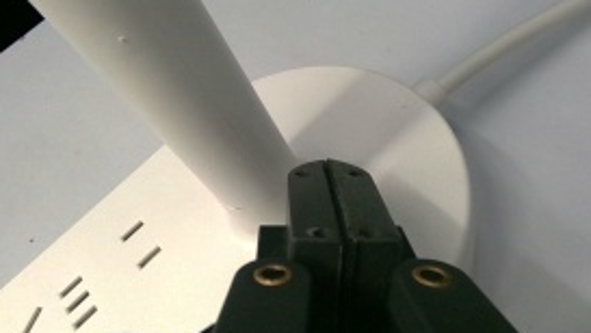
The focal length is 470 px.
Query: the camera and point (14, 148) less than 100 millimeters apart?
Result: No
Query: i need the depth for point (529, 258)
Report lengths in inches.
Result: About 5.1 inches
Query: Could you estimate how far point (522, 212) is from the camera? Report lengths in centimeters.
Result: About 13.7 centimeters
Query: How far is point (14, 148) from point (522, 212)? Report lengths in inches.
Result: About 9.6 inches
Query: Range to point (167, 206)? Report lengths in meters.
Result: About 0.143 meters
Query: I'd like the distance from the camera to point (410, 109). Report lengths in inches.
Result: About 5.2 inches
